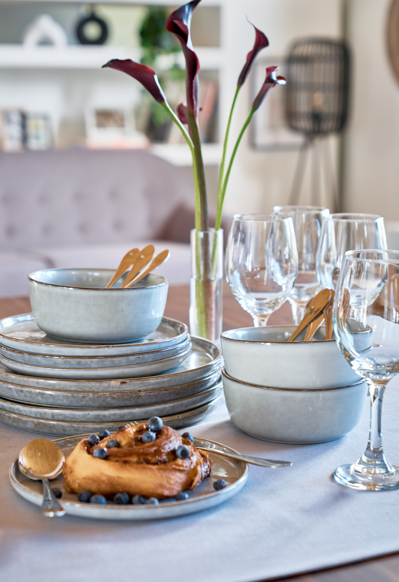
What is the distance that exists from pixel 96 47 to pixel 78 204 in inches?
45.9

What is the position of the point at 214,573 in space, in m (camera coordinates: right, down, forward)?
(0.01, 0.19, 0.43)

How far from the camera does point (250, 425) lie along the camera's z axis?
661 millimetres

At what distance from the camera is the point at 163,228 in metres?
3.54

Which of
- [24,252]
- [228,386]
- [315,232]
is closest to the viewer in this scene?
[228,386]

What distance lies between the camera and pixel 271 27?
447cm

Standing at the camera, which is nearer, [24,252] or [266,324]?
[266,324]

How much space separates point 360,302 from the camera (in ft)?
1.81

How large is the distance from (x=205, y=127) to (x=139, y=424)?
397 centimetres

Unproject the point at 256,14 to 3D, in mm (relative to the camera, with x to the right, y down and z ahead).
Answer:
(392, -1885, 4422)

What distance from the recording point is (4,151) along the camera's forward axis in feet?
11.0

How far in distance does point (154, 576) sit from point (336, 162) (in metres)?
4.69

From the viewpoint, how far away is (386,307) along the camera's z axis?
1.81 feet

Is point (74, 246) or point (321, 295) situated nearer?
point (321, 295)

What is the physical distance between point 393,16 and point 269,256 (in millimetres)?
3709

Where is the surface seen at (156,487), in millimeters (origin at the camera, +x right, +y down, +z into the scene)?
(-33, 151, 499)

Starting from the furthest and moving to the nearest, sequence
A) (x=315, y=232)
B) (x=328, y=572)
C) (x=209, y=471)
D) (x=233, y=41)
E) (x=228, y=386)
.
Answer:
(x=233, y=41), (x=315, y=232), (x=228, y=386), (x=209, y=471), (x=328, y=572)

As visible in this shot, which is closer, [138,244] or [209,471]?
[209,471]

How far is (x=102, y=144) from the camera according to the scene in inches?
158

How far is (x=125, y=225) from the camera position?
3.44 metres

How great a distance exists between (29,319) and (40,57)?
329 cm

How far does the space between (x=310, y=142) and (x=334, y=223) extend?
3.68 m

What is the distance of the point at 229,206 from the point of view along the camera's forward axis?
4.56 metres
